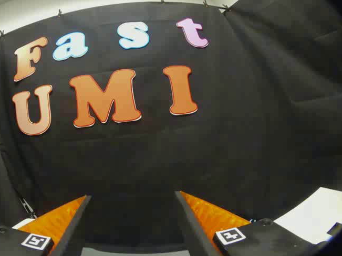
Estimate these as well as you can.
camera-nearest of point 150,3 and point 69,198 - Point 69,198
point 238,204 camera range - 1.06 metres
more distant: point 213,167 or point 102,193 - Point 213,167
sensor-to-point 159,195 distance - 0.96 metres
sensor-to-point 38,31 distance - 0.82 metres
